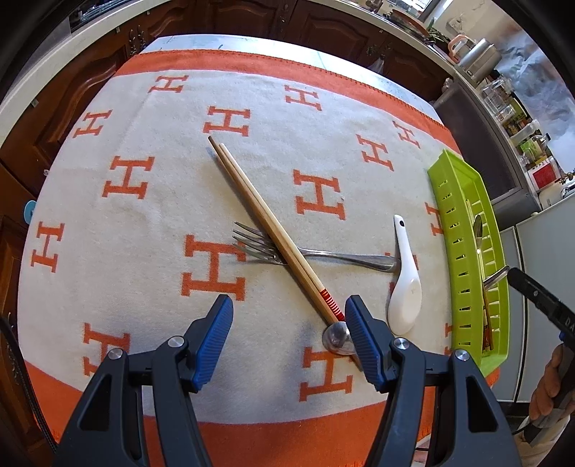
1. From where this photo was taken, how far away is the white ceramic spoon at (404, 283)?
17.4 centimeters
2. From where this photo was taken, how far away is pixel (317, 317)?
16.2 centimeters
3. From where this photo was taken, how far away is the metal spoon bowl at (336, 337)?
15.3 centimeters
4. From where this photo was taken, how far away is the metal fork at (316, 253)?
17.3 centimeters
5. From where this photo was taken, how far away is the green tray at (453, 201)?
21.8 centimeters
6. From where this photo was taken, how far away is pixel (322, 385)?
14.5 centimeters
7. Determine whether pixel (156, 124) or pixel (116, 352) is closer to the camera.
pixel (116, 352)
